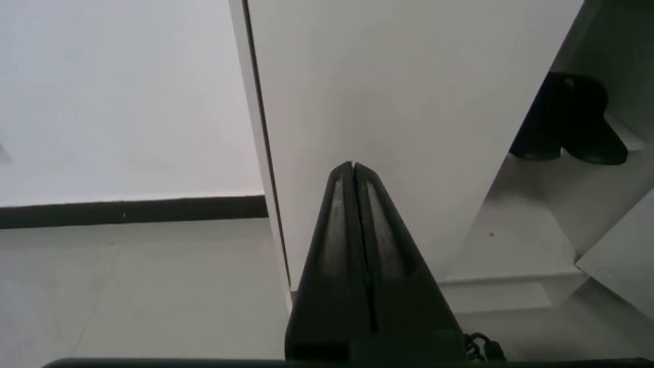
Operator: Now find how far the spot at pixel (x=551, y=248) is from the spot at pixel (x=175, y=62). (in inches)
Robot: 25.6 inches
Operator: Now find how far the spot at pixel (x=551, y=222) is from the spot at pixel (x=502, y=113). (in inches)
Robot: 15.3 inches
Operator: Now find how far the spot at pixel (x=521, y=28) is from the spot at pixel (x=390, y=47). (in inches)
Robot: 3.6 inches
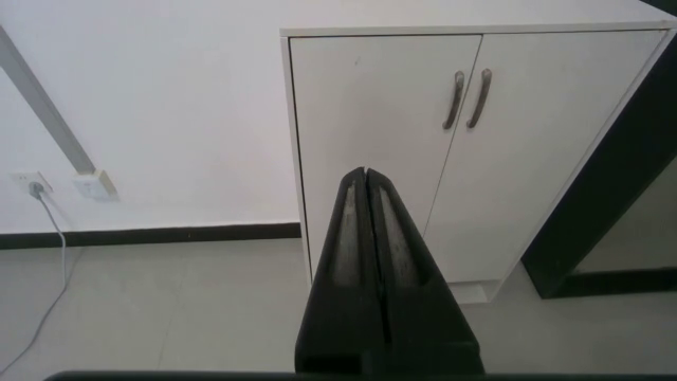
Operator: Now find how far the spot at pixel (x=316, y=73) is from the spot at pixel (x=238, y=134). (in inches)
Robot: 17.0 inches
Operator: Now find how far the spot at pixel (x=172, y=94) is from the spot at pixel (x=651, y=286). (in inches)
Robot: 52.2 inches
Operator: Now find how far the spot at pixel (x=642, y=139) is from the spot at pixel (x=336, y=104). (in inches)
Robot: 23.0 inches
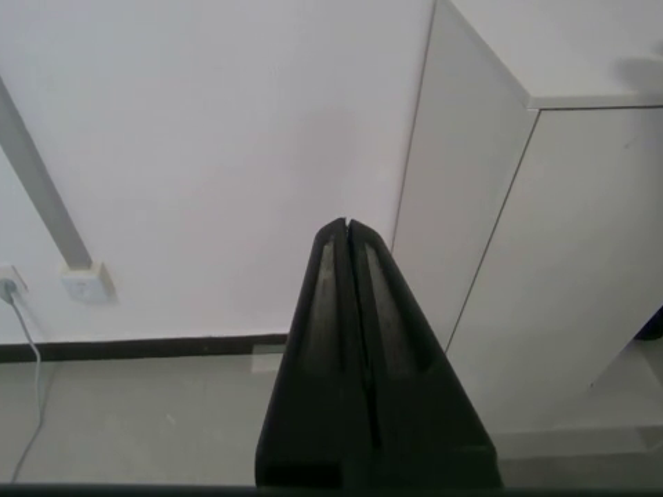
Operator: Now find how far the spot at pixel (x=207, y=435) is from the spot at pixel (x=435, y=156). (in inches)
Robot: 26.3 inches
Operator: Now find how far the spot at pixel (x=473, y=42) is from the spot at pixel (x=54, y=91). (in inches)
Robot: 19.0 inches
Operator: Now find how far the spot at pixel (x=206, y=167) is from the spot at pixel (x=506, y=127). (in inches)
Robot: 16.6 inches
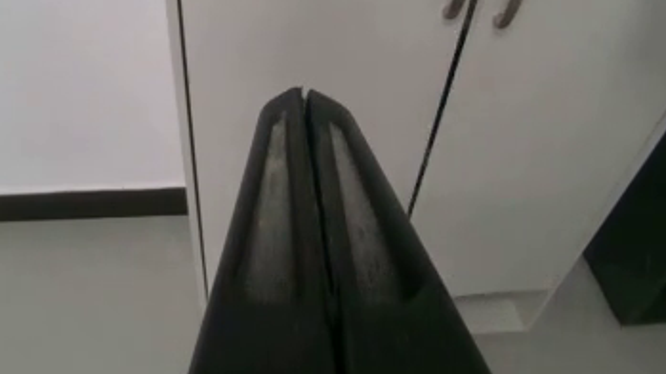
Operator: Now find how far the spot at pixel (x=187, y=31) is from the spot at pixel (x=96, y=147). (in inches)
Robot: 20.5 inches
Operator: Now find how far the spot at pixel (x=300, y=71) is from the spot at pixel (x=166, y=357). (in inches)
Robot: 22.0 inches
Operator: Now find how far the spot at pixel (x=83, y=214) is from the spot at pixel (x=464, y=20). (in inches)
Robot: 29.3 inches
